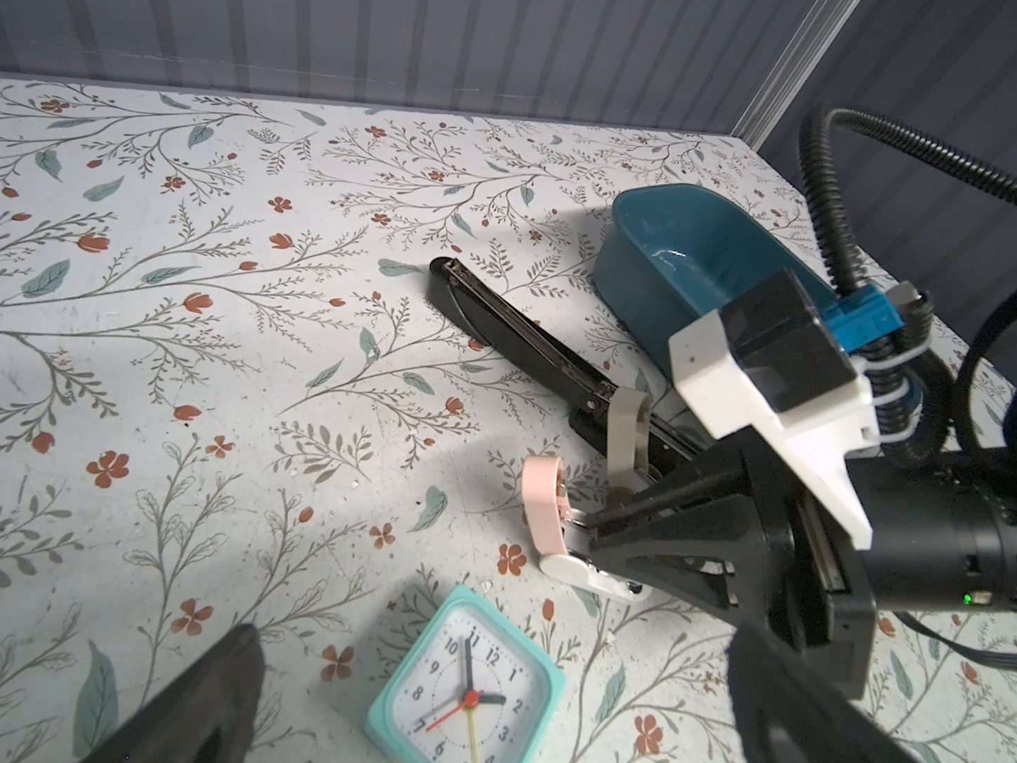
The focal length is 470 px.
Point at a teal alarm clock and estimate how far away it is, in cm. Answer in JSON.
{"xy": [463, 709], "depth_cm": 18.6}
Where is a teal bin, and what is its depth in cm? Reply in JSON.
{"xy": [686, 252], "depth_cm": 46.6}
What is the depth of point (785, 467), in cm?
19.4
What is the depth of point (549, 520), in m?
0.225
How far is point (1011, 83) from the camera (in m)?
0.543
